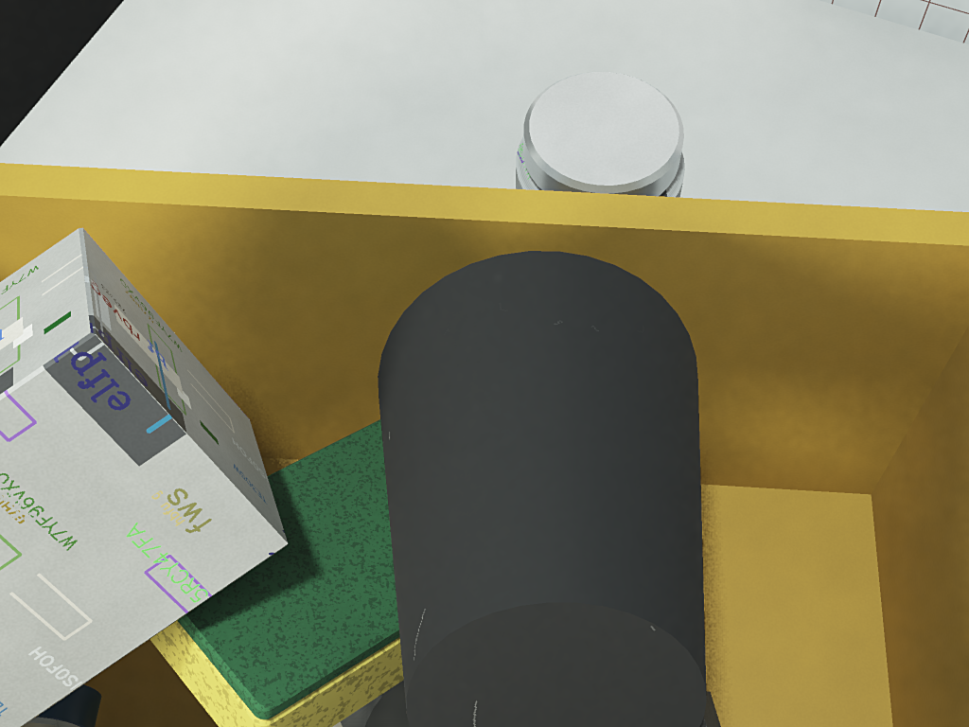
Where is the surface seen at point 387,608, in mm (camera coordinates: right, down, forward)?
(-27, 68, 357)

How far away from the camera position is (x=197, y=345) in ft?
1.500

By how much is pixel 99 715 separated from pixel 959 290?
13.23 inches

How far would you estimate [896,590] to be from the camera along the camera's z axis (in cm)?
47.6

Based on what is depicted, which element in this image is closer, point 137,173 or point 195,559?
point 195,559

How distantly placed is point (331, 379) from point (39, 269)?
159mm

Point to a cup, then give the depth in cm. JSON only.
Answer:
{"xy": [545, 499], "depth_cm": 27.4}

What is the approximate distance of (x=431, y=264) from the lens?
40.5 centimetres

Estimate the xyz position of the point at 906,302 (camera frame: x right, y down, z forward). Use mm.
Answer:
(133, -19, 404)

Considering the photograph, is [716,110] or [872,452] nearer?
[872,452]

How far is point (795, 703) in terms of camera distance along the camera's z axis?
475 mm

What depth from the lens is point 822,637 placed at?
19.22 inches

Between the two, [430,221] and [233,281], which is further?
[233,281]

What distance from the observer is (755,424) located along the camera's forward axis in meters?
0.477

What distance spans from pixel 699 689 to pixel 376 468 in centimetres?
15.2

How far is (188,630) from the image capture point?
0.345 m

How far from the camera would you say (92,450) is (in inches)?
11.56

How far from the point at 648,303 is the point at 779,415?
15.0 centimetres
